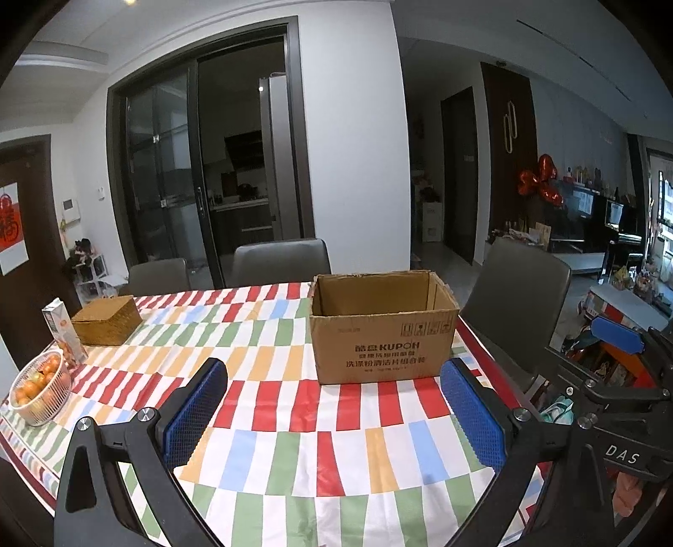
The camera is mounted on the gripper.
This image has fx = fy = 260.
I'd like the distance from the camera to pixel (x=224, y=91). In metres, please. Roughly 2.71 m.
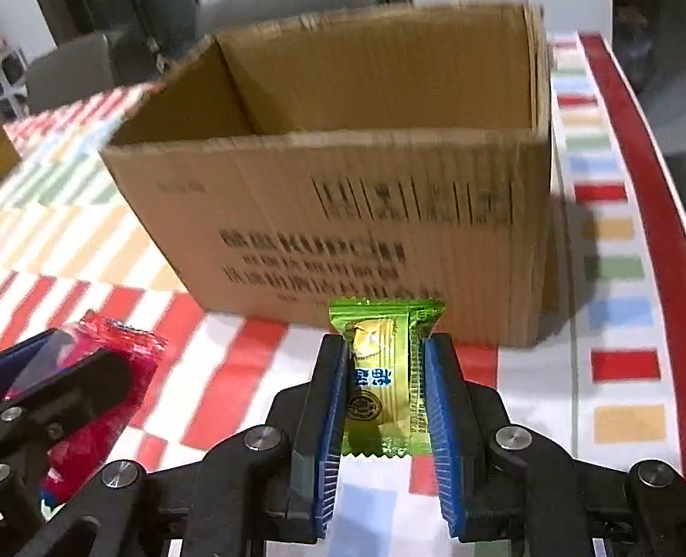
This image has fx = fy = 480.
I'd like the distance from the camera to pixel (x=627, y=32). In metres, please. Roughly 1.45 m.
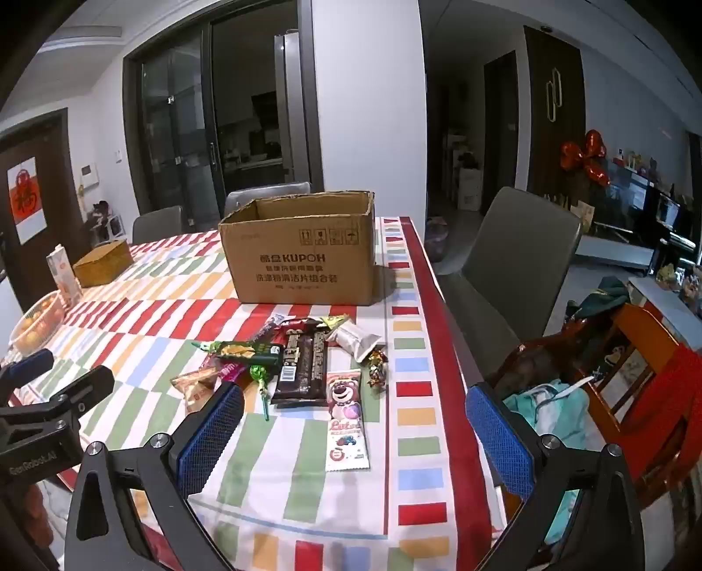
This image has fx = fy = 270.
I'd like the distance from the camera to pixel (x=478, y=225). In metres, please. Roughly 2.88 m.
